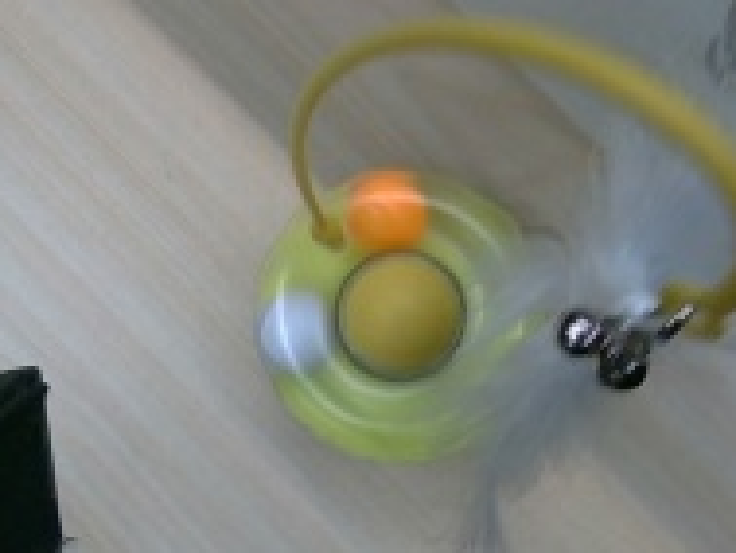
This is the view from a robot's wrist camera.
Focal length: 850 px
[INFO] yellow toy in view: Yes.
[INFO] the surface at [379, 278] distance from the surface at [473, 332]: 3.1 centimetres.
